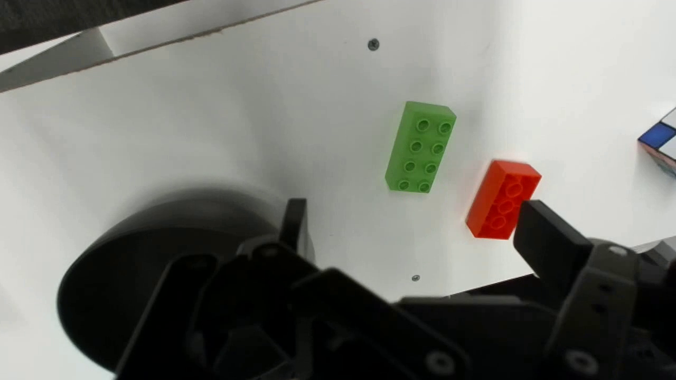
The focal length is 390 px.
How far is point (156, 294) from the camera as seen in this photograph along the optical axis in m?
0.094

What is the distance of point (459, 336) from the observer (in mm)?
83

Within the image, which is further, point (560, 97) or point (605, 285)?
point (560, 97)

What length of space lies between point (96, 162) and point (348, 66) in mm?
187

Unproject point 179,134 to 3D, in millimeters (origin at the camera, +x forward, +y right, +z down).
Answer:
(269, -111, -40)

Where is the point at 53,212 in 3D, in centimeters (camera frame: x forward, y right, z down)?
(28.8, -21.2, 1.5)

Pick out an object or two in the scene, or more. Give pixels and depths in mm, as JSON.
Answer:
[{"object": "red toy brick", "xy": [501, 200], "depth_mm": 310}, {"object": "green toy brick", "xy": [420, 148], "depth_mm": 281}]

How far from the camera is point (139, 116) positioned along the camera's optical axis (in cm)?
25.9

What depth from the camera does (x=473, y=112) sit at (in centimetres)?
28.9

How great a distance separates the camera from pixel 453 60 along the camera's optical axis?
0.266m

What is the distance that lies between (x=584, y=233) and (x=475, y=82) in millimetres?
206

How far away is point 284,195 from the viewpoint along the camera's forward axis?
306mm

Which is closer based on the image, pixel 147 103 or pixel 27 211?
pixel 147 103

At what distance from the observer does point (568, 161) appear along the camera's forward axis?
12.75 inches

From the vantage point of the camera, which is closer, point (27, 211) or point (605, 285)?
point (605, 285)

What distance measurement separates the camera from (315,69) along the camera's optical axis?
257mm

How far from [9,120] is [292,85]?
0.599 ft

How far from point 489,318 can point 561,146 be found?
27.6 cm
